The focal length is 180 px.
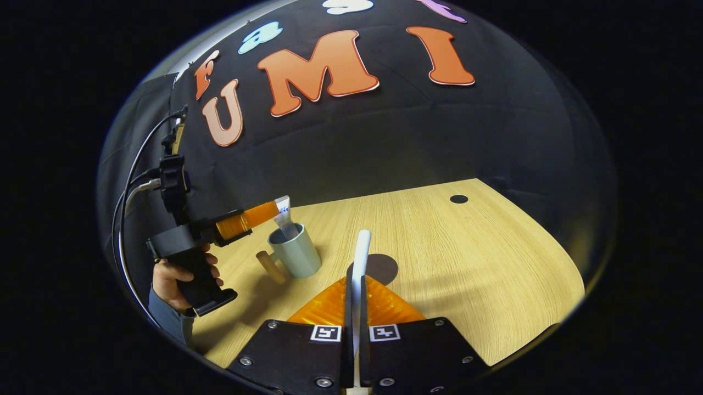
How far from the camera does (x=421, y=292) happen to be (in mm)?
210

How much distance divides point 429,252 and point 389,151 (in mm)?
359

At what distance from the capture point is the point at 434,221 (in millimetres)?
364

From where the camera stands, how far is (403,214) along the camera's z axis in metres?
0.433

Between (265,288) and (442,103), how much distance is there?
0.673 metres

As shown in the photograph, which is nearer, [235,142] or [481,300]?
[481,300]

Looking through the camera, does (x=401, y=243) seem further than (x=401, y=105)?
No

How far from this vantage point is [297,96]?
1.444 feet

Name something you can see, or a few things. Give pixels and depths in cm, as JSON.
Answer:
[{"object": "wooden handle", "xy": [270, 266], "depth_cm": 26.5}, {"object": "dark round coaster", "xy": [381, 267], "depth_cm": 28.1}, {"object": "white toothbrush", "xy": [361, 258], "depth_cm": 14.6}, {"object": "desktop", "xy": [467, 263], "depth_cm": 22.8}, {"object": "cup", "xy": [296, 252], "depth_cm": 27.1}]

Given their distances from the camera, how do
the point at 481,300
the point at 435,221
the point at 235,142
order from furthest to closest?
1. the point at 235,142
2. the point at 435,221
3. the point at 481,300

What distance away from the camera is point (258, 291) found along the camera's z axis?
0.269 metres

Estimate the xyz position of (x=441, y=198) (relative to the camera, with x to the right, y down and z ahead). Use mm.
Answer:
(245, -13, 450)

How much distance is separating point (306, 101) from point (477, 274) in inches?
25.12

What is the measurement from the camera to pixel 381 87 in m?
0.388

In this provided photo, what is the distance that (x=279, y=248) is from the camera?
26.0 cm

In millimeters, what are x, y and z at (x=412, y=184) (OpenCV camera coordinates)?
(193, -69, 562)

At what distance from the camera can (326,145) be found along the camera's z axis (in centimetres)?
53.3

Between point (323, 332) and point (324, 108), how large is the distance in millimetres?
564
